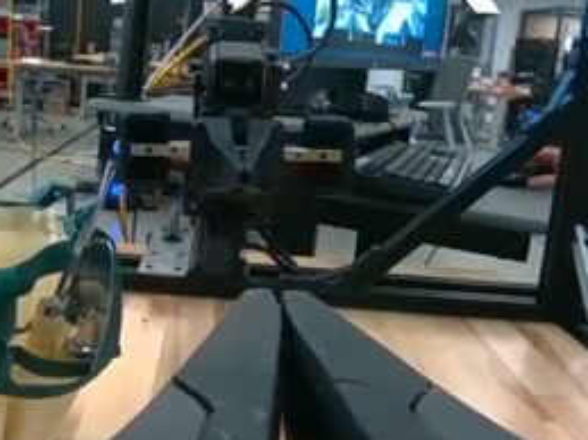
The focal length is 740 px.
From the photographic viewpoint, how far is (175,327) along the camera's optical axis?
0.51 metres

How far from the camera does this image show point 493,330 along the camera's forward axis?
0.57 metres

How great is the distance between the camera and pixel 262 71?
562 mm

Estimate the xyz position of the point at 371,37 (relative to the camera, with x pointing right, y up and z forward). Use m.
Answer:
(0.114, 0.279, 1.127)

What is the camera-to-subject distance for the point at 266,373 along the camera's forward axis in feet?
0.26

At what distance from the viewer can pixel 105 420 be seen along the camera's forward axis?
402mm

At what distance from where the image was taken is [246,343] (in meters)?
0.09

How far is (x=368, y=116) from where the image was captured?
1079 millimetres

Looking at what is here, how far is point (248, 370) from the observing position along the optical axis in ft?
0.26

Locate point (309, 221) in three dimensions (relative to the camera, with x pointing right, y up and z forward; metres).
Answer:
(0.014, 0.000, 0.762)

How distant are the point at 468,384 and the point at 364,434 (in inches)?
17.28

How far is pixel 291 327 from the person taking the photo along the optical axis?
0.09 metres

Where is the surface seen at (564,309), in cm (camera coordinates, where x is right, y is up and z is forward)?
(21.6, -7.2, 62.4)
